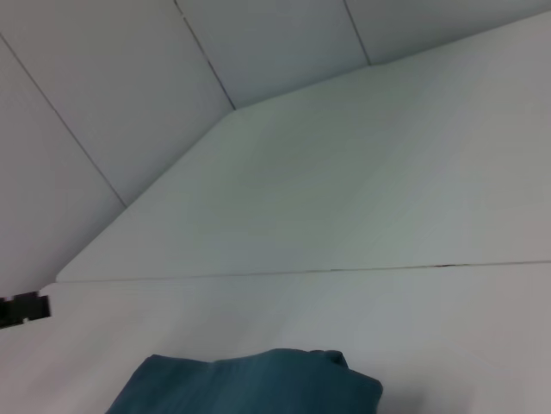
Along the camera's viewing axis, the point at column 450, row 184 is 54.4 cm out.
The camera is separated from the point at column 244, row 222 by 71.3 cm.
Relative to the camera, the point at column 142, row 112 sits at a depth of 110.5 cm.
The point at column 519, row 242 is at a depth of 42.4 cm.
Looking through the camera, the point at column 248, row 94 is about 123.4 cm away.
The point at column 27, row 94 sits 93.2 cm from the camera.
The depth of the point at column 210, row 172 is 97.5 cm.
